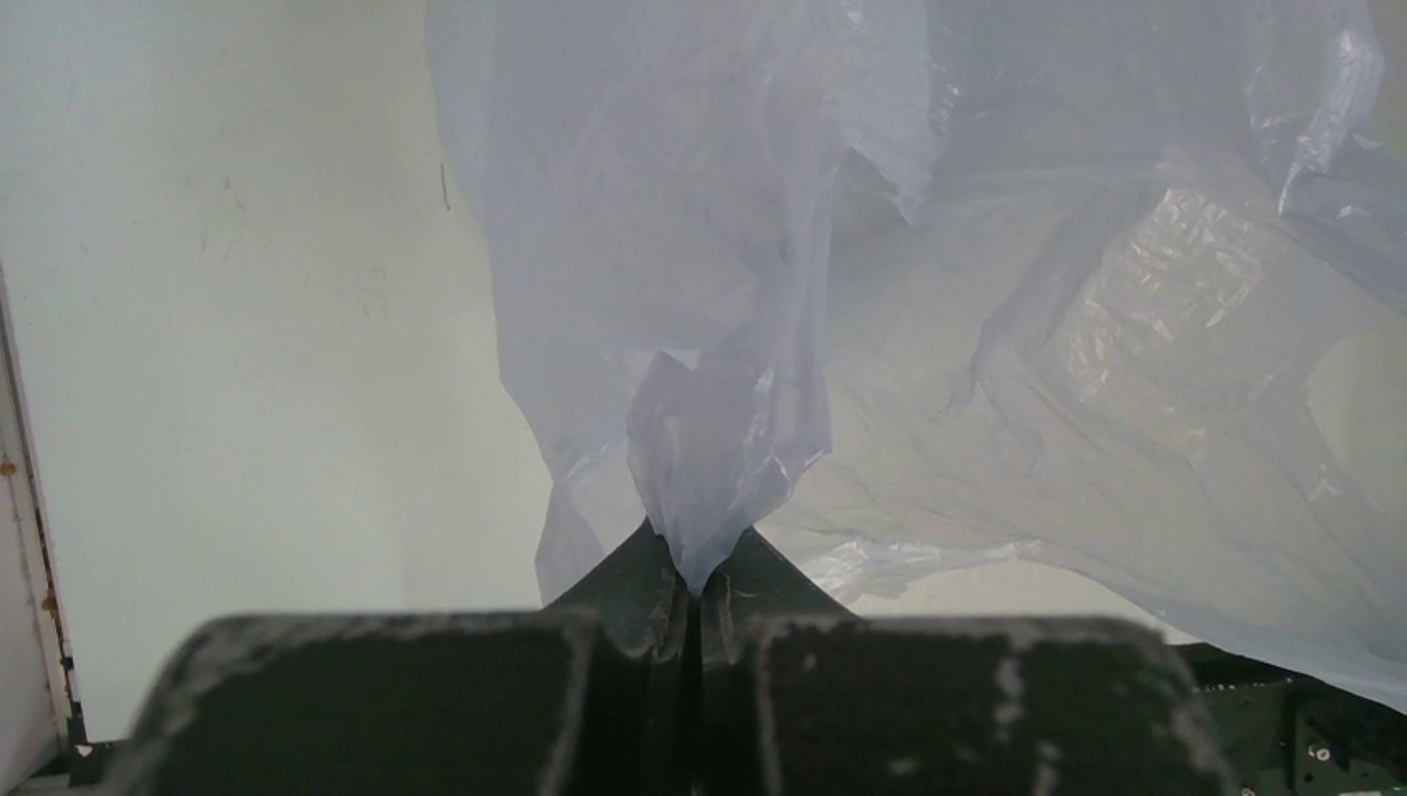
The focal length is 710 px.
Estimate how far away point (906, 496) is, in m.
0.413
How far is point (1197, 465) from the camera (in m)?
0.435
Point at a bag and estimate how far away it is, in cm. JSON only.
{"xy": [989, 236], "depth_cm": 37.7}
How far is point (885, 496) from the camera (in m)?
0.410
